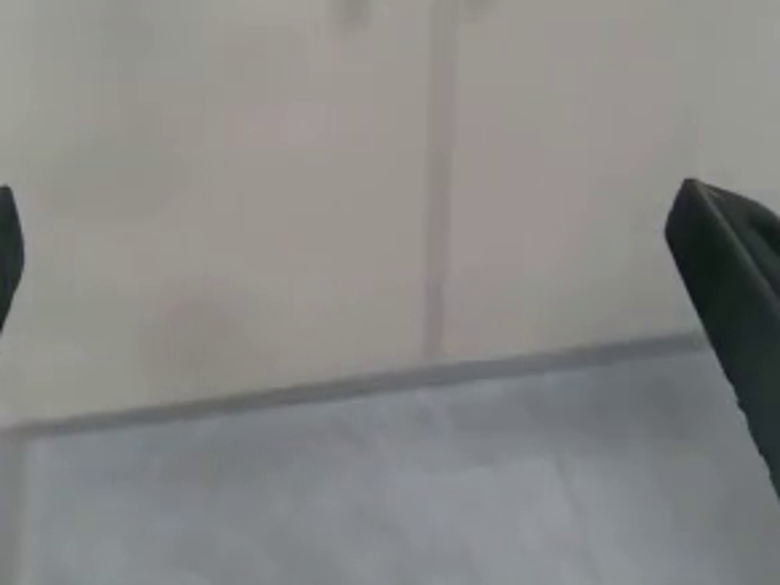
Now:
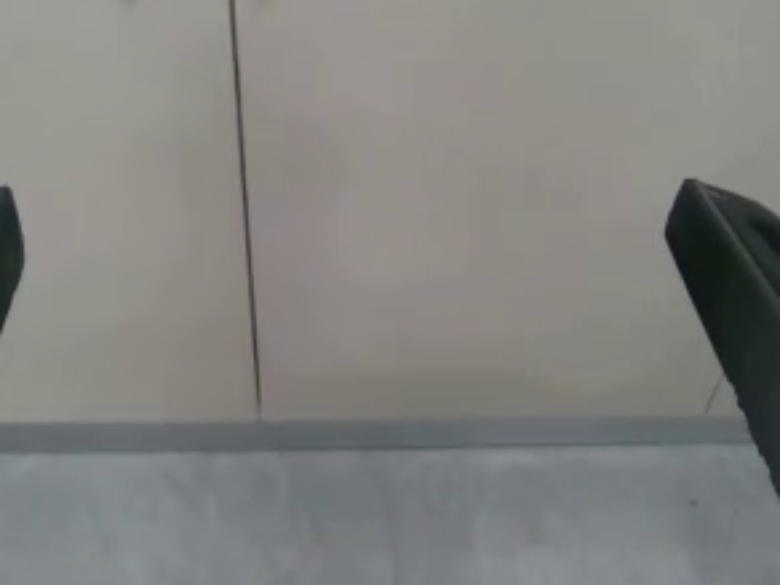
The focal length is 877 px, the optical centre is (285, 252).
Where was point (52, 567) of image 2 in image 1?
[259, 517]
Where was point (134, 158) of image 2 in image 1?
[345, 163]
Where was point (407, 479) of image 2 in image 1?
[554, 395]
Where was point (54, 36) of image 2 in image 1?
[283, 68]
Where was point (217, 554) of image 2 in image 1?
[403, 485]
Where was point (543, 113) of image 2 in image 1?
[716, 78]
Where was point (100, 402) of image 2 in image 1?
[289, 369]
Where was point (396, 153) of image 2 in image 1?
[581, 128]
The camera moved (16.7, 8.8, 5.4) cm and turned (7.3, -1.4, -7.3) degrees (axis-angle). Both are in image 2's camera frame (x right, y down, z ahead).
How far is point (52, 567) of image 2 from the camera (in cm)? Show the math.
Match in image 1: (259, 517)
Lens distortion: small
Without the rotation = (259, 517) rotated by (-7.3, 1.4, 7.3) degrees = (237, 639)
Parallax in x = 237 - 52 = 185 px
Pixels from centre = 237 - 285 = -48 px
Depth = (focal length · move right - pixels from centre · move ahead) / parallax = (877 · 16.7 - (-48) · 5.4) / 185 = (14645.9 - (-259.2)) / 185 = 14905.1 / 185 = 80.6 cm
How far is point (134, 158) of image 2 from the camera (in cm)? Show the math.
Match in image 1: (345, 163)
Lens distortion: small
Without the rotation = (345, 163) rotated by (-7.3, 1.4, 7.3) degrees = (370, 284)
Parallax in x = 370 - 134 = 236 px
Pixels from centre = 370 - 285 = 85 px
Depth = (focal length · move right - pixels from centre · move ahead) / parallax = (877 · 16.7 - 85 · 5.4) / 236 = (14645.9 - 459) / 236 = 14186.9 / 236 = 60.1 cm
